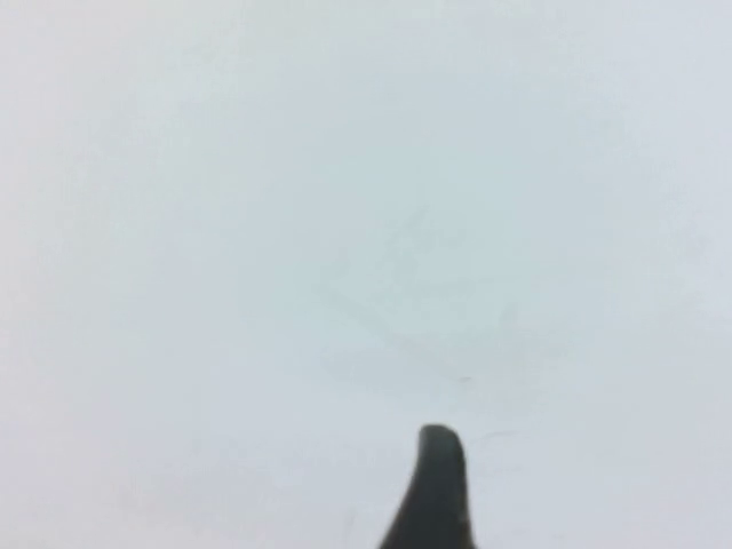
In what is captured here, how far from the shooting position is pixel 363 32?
0.270 meters

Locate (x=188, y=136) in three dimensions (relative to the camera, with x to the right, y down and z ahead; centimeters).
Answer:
(-7.1, -6.2, 28.2)

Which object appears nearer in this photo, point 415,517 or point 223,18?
point 415,517

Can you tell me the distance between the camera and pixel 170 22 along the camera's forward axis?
0.280 m

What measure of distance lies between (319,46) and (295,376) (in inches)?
5.18

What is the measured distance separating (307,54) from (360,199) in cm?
6.0

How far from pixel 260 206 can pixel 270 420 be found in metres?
0.088

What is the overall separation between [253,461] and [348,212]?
11.2cm

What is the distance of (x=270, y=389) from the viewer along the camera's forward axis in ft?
0.941

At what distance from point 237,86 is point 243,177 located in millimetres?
36

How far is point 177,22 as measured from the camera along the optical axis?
0.280 meters

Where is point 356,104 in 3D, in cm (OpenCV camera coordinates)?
(-0.3, -7.2, 27.1)

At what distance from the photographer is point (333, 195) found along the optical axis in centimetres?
27.5

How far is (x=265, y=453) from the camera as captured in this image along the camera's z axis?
29.1 centimetres

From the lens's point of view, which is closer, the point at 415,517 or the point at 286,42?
the point at 415,517

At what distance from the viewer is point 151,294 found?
0.293 metres

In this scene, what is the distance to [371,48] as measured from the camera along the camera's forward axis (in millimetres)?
269

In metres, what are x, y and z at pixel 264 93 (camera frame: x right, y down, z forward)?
(-0.039, -0.078, 0.275)

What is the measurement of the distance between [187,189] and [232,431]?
10.3 centimetres

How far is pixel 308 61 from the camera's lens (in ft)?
0.892

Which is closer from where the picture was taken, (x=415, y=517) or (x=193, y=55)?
(x=415, y=517)
